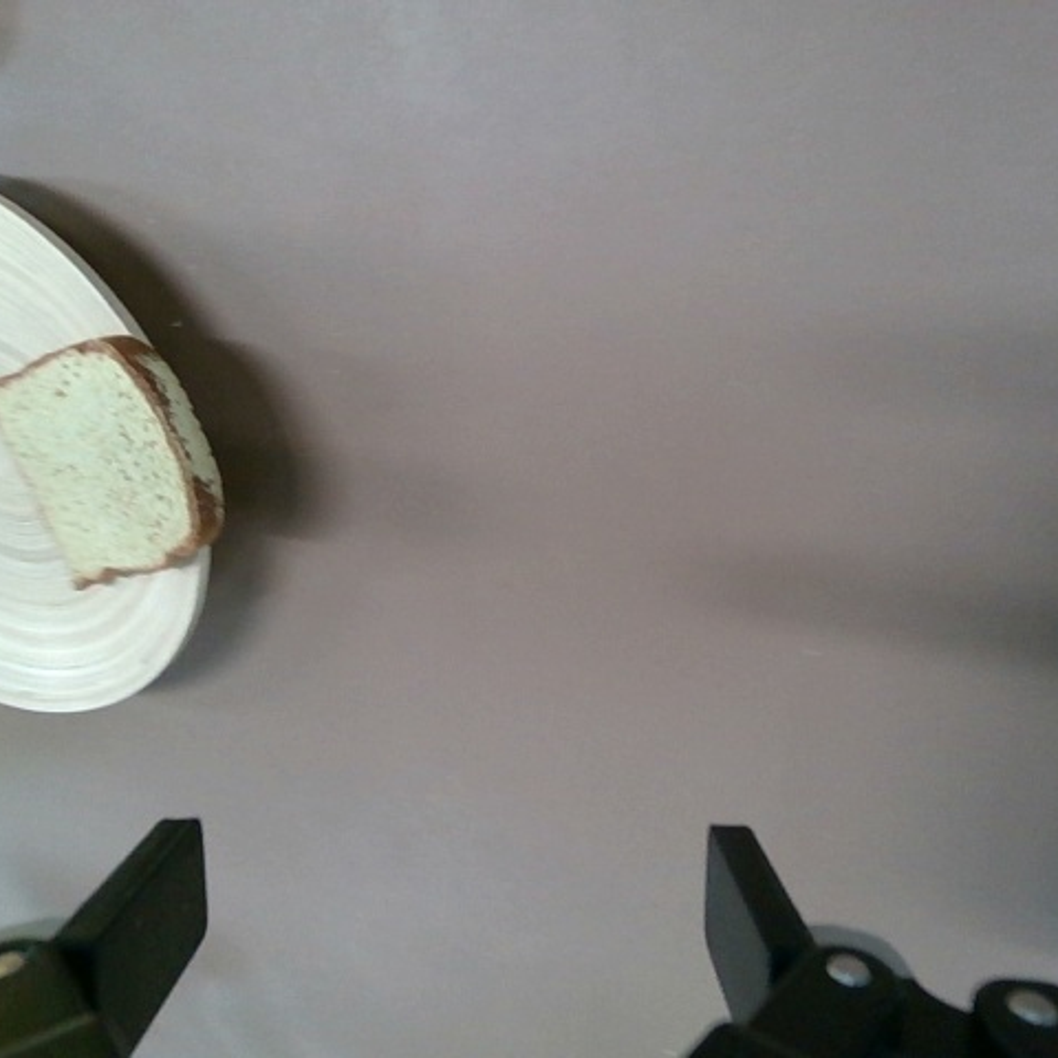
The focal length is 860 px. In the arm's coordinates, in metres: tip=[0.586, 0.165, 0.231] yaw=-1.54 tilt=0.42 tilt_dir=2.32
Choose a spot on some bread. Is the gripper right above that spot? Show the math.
Bread: at (100, 455)
Going straight down, the gripper lands at: (658, 477)
Offset right in the picture ≈ -0.248 m
Offset up in the picture ≈ 0.006 m
Picture right, in the arm's axes = (cos(yaw), sin(yaw)) = (cos(-1.54), sin(-1.54)) = (0.031, -1.000)
Picture up, in the arm's axes = (-sin(yaw), cos(yaw)) = (1.000, 0.031)
Move = offset right × picture right + offset up × picture up = -0.248 × (0.031, -1.000) + 0.006 × (1.000, 0.031) = (-0.002, 0.248) m
New position = tip + move = (0.586, 0.165) + (-0.002, 0.248) = (0.584, 0.413) m
Length of the move = √((-0.002)² + 0.248²) = 0.248 m
Lined up (within 0.02 m)? 0.248 ≥ 0.02, so no
